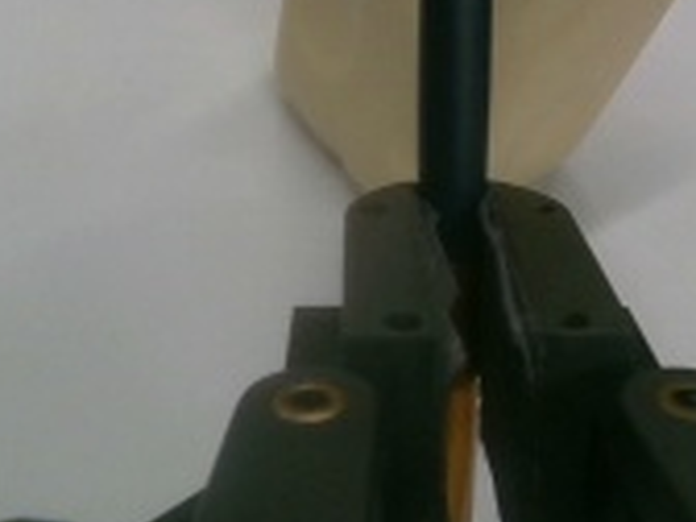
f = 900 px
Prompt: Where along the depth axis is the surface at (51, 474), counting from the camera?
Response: 20.7 centimeters

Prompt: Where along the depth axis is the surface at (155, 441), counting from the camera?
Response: 21.7 centimeters

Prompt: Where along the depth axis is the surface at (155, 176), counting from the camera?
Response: 25.9 centimeters

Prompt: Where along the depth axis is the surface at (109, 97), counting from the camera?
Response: 27.2 centimeters

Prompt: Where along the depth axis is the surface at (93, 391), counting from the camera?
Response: 22.0 centimeters

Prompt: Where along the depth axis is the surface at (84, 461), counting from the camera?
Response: 21.0 centimeters

